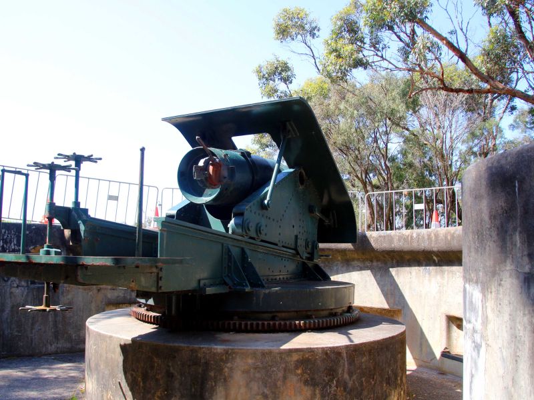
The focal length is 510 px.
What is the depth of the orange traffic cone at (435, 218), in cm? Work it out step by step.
Endpoints: (436, 209), (435, 228)
Real size ≈ 39.7 cm
Size in the image = sqrt((436 - 435)^2 + (228 - 209)^2) = 19 px
Distance = focal length * real size / size in the image = 510 * 39.7 / 19 = 1065.6 cm
